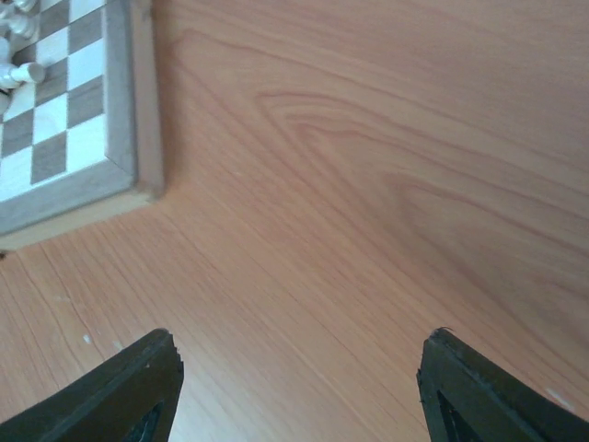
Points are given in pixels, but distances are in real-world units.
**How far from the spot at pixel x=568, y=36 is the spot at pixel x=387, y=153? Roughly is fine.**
94 mm

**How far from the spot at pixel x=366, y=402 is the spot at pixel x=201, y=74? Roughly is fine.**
213 mm

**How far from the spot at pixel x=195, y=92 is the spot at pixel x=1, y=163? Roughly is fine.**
144 mm

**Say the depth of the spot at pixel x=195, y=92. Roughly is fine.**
233 mm

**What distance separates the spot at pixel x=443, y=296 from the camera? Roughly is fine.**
154 mm

